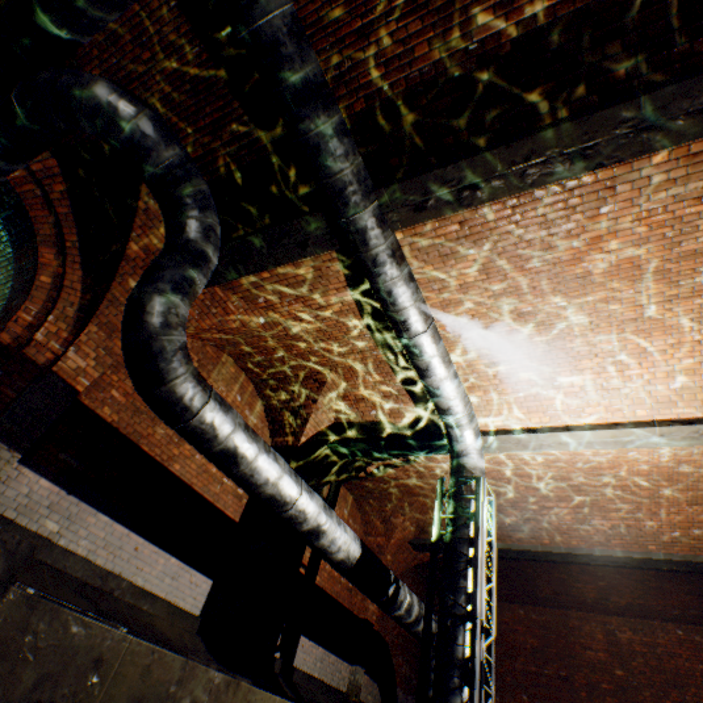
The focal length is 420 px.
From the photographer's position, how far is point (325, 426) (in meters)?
9.11

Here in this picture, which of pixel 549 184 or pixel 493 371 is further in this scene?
pixel 493 371

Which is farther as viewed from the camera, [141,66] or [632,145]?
[141,66]

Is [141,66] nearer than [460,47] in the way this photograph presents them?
No

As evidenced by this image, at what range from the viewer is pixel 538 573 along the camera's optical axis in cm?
1296

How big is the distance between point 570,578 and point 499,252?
11703 millimetres

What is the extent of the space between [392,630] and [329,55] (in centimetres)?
1449

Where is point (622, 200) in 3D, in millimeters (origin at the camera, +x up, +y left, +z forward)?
(1654, -2960, 4515)

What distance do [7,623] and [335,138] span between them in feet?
16.3

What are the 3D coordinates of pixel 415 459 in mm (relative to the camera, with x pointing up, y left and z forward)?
(-2388, -1442, 9463)

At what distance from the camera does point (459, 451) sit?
7.42 metres

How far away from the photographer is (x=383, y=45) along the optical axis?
13.5ft

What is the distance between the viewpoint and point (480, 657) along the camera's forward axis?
17.6ft

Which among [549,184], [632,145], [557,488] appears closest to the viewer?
[632,145]

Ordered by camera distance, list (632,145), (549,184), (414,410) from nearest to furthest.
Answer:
1. (632,145)
2. (549,184)
3. (414,410)

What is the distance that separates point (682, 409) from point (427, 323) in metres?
4.15

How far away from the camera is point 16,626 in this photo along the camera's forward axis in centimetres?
321

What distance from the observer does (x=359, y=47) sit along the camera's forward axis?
4183mm

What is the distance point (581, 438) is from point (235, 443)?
225 inches

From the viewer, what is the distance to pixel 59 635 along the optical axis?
345cm

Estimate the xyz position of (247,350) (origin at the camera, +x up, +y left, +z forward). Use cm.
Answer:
(4, 204, 832)

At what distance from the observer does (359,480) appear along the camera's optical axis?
11.3 metres

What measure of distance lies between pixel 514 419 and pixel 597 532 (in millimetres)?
4736
